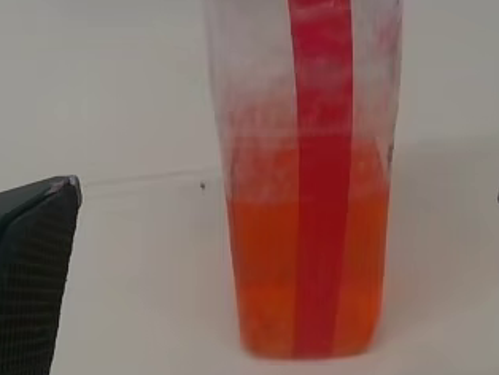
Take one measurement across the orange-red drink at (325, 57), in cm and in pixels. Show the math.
True size ≈ 4.6 cm
Opposite edges: (207, 57), (401, 57)
Size in the image = 401 − 207 = 194 px
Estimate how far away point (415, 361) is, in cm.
18.1
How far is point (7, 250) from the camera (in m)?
0.07
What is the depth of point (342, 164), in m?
0.15
